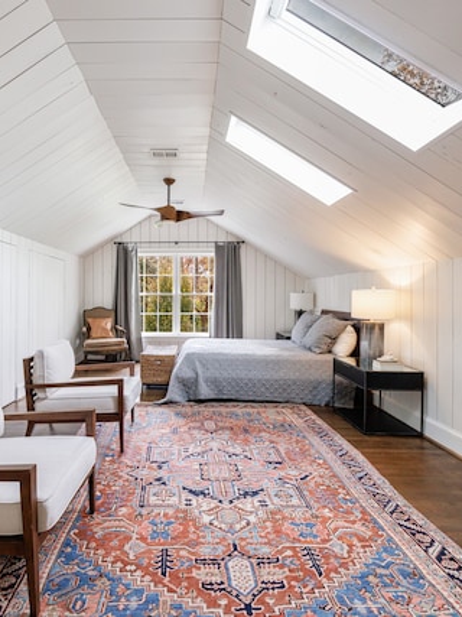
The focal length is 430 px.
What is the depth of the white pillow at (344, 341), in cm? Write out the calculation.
Opposite edges: (352, 325), (334, 356)
Physical span ≈ 38.7 cm
Span in the image = sqrt((352 - 334)^2 + (356 - 325)^2) = 36 px
Depth = focal length * physical span / span in the image = 430 * 38.7 / 36 = 462.2 cm
